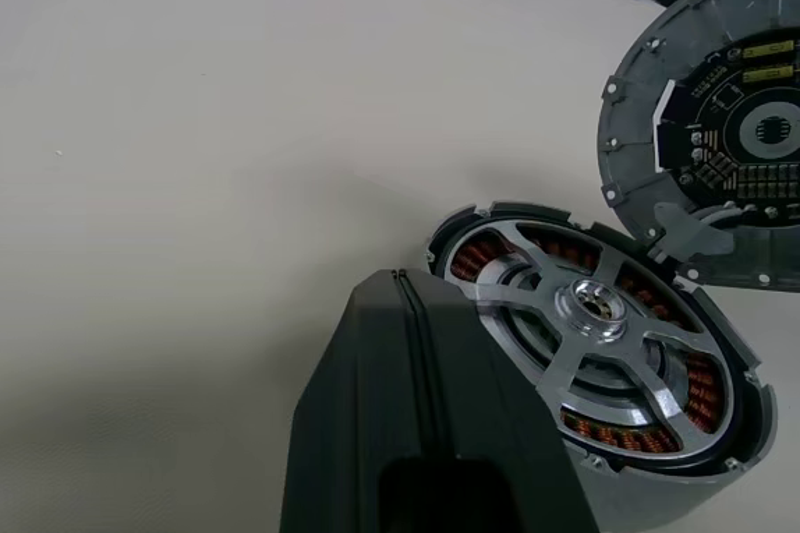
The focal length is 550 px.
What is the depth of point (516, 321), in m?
0.132
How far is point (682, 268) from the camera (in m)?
0.154
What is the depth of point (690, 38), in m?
0.152
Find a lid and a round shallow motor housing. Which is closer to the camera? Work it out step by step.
Lid: at (698, 126), depth: about 15.3 cm
Round shallow motor housing: at (640, 370), depth: about 12.4 cm
Comparison: 12.4 < 15.3
Closer: round shallow motor housing
